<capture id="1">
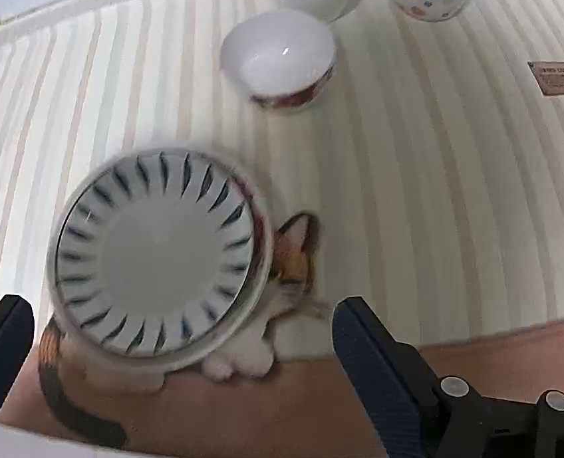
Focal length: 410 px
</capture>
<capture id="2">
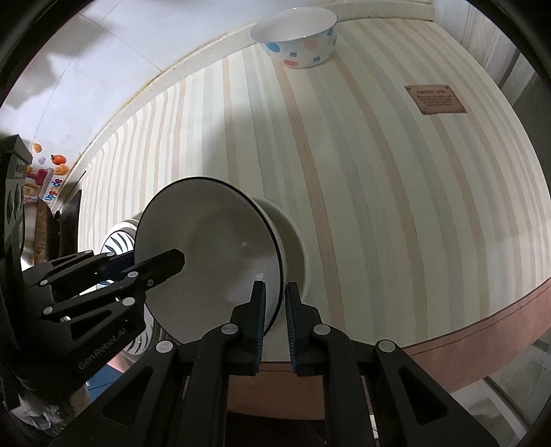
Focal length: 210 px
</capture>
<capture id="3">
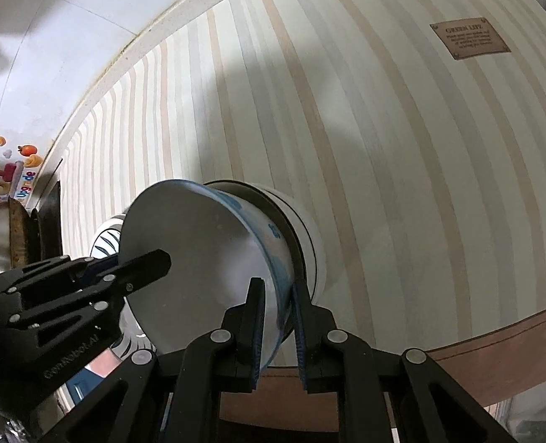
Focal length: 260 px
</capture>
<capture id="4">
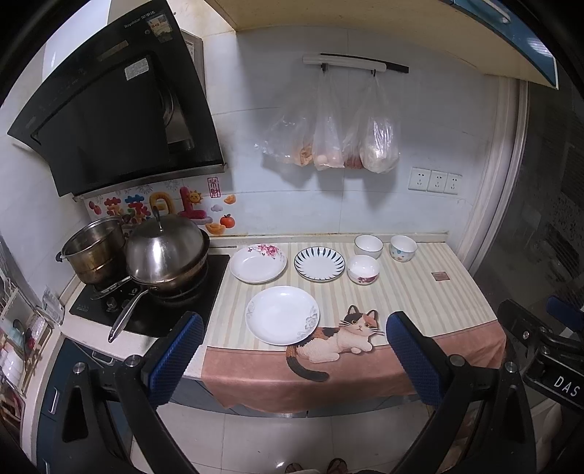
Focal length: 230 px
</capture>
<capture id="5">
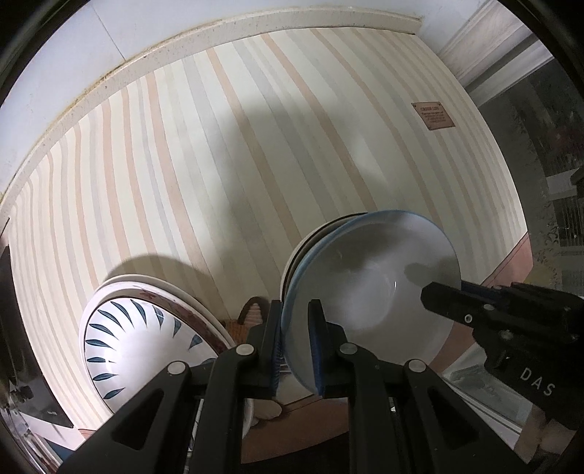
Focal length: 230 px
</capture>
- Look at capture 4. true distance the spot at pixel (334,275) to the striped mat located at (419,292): 32.1 centimetres
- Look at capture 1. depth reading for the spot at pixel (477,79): 40.1 centimetres
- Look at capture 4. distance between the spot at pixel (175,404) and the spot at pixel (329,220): 136.0 centimetres
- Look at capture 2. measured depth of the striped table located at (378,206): 18.1 centimetres
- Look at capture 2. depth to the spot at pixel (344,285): 18.4 centimetres
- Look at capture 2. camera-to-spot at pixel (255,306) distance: 9.7 centimetres
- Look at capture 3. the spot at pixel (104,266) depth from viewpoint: 14.1 centimetres
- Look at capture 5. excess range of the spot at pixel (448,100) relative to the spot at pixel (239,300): 4.9 centimetres
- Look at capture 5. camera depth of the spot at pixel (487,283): 24.7 centimetres
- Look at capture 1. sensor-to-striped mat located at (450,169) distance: 37.3 centimetres
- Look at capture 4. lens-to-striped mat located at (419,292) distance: 69.8 centimetres
